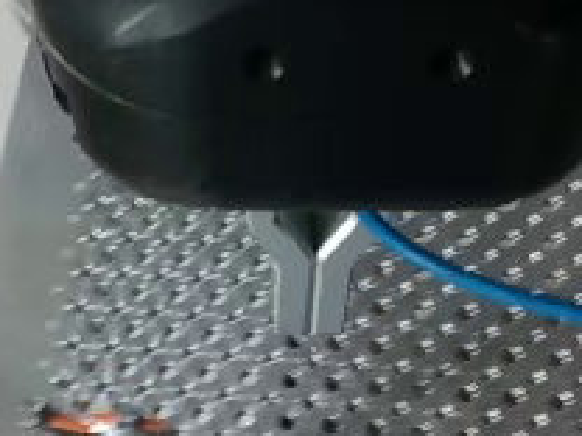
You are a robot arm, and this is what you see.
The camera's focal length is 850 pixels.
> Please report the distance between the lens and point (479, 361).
around 39.3 centimetres
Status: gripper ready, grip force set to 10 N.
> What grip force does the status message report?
The reported grip force is 10 N.
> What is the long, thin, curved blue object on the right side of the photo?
A cable or tube
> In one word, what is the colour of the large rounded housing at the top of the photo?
Black
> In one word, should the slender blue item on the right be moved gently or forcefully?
Gently
